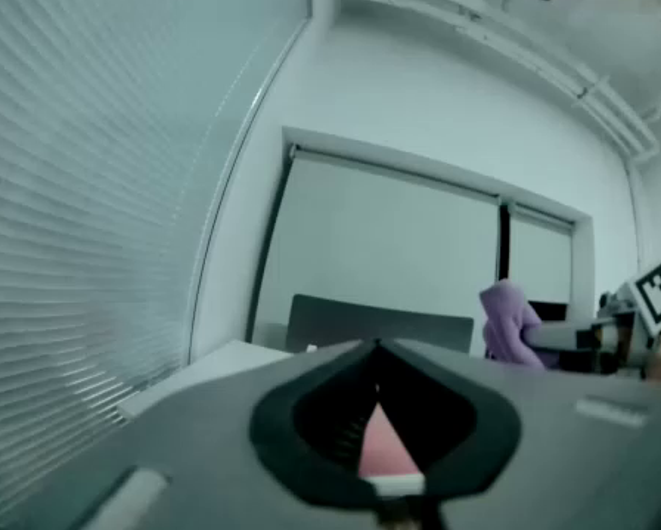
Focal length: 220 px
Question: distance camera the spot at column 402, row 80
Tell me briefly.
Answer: It's roughly 103.6 cm from the lens.

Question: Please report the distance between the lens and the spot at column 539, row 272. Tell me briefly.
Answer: Roughly 119.0 cm.

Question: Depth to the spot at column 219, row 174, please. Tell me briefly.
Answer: 71.8 cm, roughly.

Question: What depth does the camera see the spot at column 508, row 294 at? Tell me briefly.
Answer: 20.5 cm from the camera.

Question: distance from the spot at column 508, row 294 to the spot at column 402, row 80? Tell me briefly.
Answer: Close to 144.8 cm.

